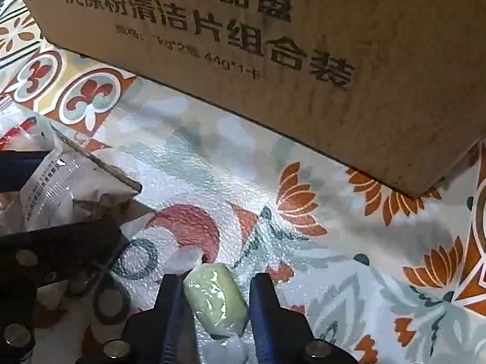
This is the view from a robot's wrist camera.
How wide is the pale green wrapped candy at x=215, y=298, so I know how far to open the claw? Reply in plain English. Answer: The real-world width of the pale green wrapped candy at x=215, y=298 is close to 1.9 cm.
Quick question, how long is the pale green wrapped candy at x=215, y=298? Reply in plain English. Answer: The true length of the pale green wrapped candy at x=215, y=298, not its pixel size, is 2.9 cm.
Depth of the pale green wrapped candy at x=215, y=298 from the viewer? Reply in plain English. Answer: The distance from the camera to the pale green wrapped candy at x=215, y=298 is 11.7 cm.
